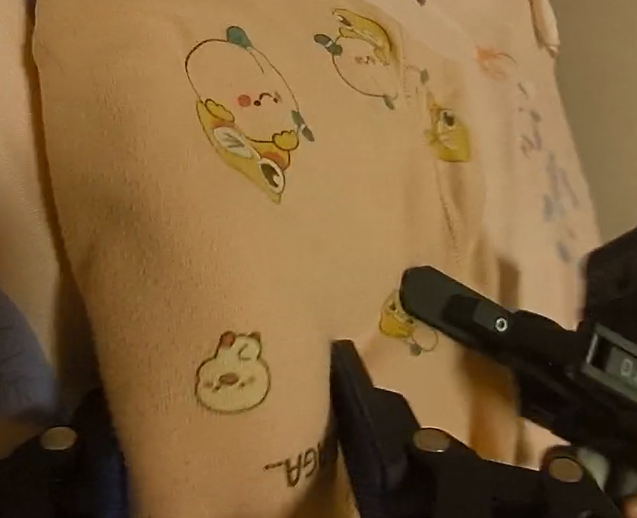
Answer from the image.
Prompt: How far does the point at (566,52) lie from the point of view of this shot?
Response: 1048 mm

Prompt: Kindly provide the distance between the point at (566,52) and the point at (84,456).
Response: 1344 mm

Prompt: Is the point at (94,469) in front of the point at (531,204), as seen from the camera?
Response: yes

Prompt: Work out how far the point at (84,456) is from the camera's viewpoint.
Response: 75 mm

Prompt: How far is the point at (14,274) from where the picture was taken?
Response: 84 mm

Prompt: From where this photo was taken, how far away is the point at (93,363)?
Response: 97 mm

